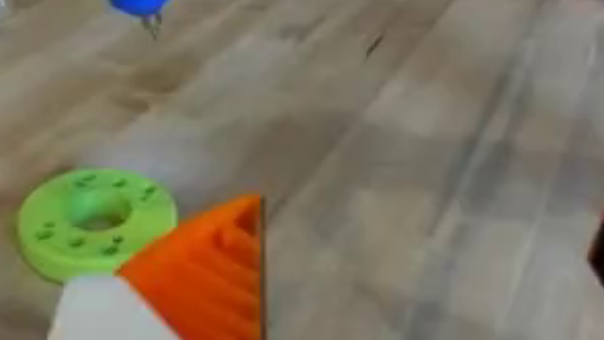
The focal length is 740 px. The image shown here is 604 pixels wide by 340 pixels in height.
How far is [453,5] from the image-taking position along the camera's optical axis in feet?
2.655

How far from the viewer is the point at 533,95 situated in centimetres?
65.0

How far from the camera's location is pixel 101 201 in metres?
0.440

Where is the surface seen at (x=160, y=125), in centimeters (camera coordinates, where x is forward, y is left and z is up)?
(54.6, 10.5, 3.2)

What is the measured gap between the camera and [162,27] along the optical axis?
687 millimetres

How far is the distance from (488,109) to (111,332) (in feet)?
1.768

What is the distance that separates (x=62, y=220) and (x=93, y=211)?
25 mm

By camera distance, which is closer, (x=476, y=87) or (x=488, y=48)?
(x=476, y=87)

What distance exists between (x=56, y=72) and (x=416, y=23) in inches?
14.07

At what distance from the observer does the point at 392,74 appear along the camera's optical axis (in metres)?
0.656

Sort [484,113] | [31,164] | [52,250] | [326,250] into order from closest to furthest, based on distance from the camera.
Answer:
1. [52,250]
2. [326,250]
3. [31,164]
4. [484,113]

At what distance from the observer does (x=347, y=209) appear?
48.9 centimetres

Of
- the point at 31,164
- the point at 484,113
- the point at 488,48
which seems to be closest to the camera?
the point at 31,164

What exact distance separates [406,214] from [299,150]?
9.5cm

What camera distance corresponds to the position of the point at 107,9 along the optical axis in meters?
0.709

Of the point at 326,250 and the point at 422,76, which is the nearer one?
the point at 326,250

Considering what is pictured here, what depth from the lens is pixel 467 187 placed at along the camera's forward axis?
0.524m

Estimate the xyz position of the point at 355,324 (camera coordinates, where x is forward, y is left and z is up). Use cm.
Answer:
(40.4, -2.9, -8.4)

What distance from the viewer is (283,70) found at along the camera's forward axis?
0.642 m

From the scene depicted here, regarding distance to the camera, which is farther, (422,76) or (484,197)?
(422,76)

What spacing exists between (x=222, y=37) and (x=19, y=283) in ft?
1.143

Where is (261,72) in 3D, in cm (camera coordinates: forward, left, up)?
(63.3, 3.5, 8.2)

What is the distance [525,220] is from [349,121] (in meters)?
0.154
